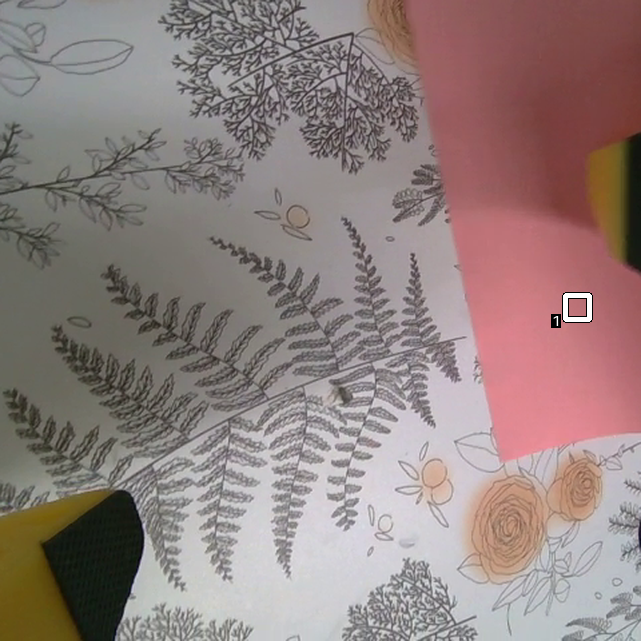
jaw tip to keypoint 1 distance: 12.8 centimeters
